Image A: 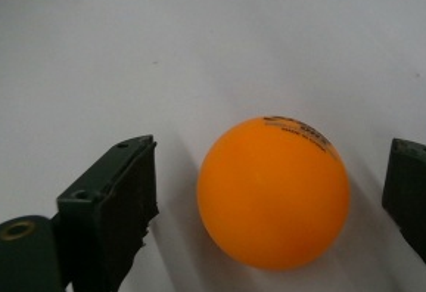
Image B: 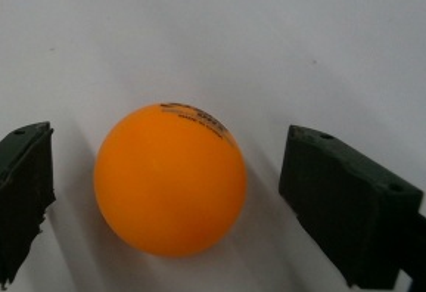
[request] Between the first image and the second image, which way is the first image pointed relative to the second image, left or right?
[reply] left
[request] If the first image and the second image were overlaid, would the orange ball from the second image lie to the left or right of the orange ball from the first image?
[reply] left
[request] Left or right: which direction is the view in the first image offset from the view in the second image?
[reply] left
